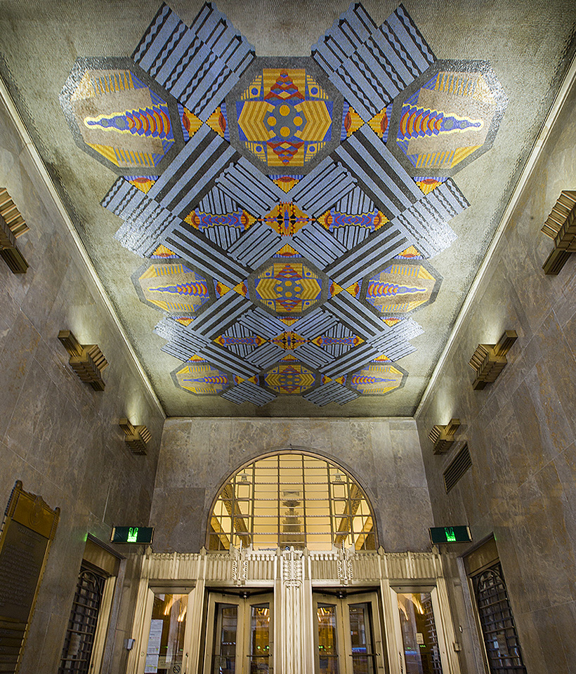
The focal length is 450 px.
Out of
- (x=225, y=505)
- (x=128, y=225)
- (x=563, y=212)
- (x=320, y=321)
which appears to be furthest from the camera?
(x=225, y=505)

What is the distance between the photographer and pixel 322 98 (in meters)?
4.39

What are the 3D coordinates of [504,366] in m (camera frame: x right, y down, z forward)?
(2.58, 0.35, 5.37)

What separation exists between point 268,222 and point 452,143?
2.22 metres

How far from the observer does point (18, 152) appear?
4.41 m

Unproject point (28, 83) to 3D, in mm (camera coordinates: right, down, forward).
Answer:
(-2433, -2380, 4211)

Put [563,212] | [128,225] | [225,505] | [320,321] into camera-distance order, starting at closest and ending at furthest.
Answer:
[563,212] < [128,225] < [320,321] < [225,505]

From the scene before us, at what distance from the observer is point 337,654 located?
771 centimetres

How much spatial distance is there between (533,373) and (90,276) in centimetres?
552

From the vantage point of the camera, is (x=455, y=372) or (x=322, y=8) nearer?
(x=322, y=8)

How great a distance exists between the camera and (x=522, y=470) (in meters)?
5.01

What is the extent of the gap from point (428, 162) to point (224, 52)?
7.73 feet

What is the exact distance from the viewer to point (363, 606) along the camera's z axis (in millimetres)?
8141

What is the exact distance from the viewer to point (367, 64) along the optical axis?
4.13 m

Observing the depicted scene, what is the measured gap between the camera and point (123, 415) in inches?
291

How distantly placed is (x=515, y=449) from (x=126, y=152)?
544 centimetres

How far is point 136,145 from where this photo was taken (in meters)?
4.69

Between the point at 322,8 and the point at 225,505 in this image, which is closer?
the point at 322,8

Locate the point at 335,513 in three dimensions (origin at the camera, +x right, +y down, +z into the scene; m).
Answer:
(0.93, 3.48, 8.85)

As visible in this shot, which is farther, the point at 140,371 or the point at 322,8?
the point at 140,371

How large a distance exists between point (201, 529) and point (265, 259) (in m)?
5.50

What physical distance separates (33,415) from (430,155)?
5037 millimetres

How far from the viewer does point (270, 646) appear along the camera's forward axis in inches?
303
